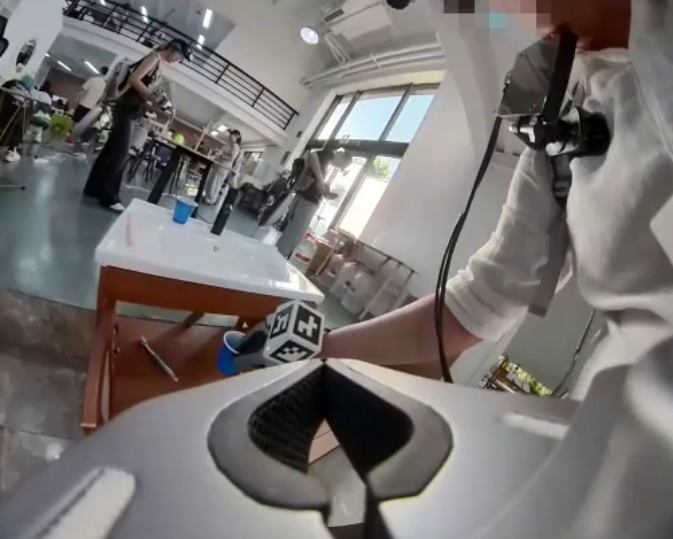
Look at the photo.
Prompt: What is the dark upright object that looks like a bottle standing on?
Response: It is standing on the white tabletop.

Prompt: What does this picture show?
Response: It shows a gripper's jaws in the foreground, a person in a pale shirt reaching out beside a small white-topped table, and other people standing in a large, bright room behind.

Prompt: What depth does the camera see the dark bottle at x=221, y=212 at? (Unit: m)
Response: 0.63

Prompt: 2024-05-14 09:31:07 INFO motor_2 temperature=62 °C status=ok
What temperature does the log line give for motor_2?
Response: The log line gives 62 °C for motor_2.

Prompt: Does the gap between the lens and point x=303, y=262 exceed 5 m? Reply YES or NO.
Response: NO

